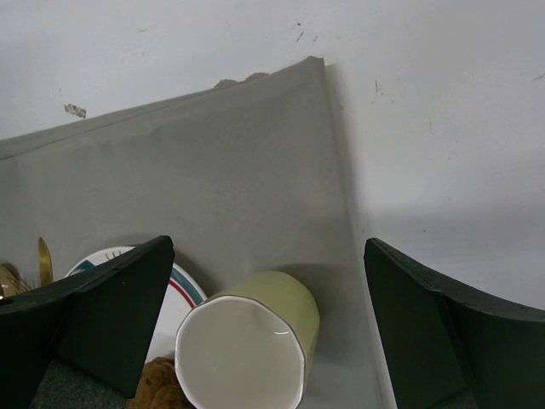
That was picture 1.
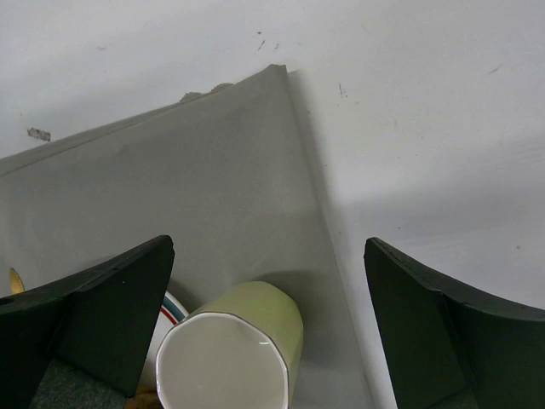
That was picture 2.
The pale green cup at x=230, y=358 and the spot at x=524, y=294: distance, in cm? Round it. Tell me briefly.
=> Straight line: 24 centimeters.
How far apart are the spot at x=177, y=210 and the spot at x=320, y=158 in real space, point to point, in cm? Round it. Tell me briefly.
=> 14 centimeters or so.
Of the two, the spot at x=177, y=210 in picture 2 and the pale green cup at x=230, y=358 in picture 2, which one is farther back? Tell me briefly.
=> Looks like the spot at x=177, y=210 in picture 2.
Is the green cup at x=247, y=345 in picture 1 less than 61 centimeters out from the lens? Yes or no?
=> Yes
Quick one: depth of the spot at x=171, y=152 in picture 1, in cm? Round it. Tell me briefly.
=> Maybe 32 centimeters.
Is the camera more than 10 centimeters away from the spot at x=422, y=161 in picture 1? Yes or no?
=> Yes
